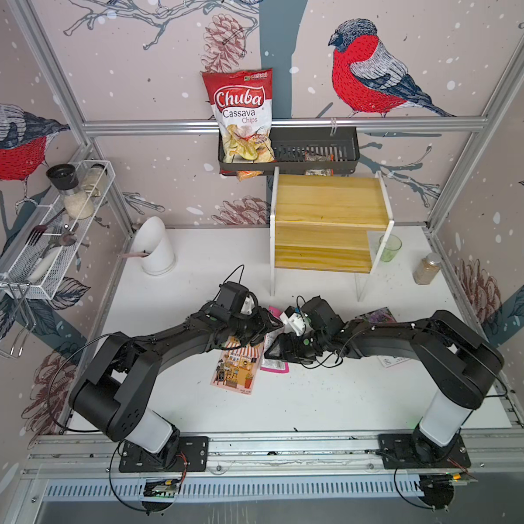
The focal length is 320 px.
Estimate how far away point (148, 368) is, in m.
0.452
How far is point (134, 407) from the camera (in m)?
0.449
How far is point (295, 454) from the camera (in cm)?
75.7
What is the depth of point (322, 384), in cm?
85.5
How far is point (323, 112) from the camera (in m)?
0.966
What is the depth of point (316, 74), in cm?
88.5
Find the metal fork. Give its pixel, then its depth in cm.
(37, 233), 71.7 cm
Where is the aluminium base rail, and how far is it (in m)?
(256, 466), 0.736 m
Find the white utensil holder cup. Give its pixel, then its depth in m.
(150, 236), 1.060 m
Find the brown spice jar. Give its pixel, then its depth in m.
(427, 269), 0.999 m
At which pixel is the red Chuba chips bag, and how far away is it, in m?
(241, 100), 0.830 m
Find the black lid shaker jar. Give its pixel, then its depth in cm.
(77, 201), 79.3 cm
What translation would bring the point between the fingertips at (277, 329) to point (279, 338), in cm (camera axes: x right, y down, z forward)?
0.2, 0.5, -7.0
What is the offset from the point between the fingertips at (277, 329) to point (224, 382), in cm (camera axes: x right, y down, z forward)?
-14.4, 13.7, -1.8
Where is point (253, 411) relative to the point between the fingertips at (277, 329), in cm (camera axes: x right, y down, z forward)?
-6.4, 20.2, -4.8
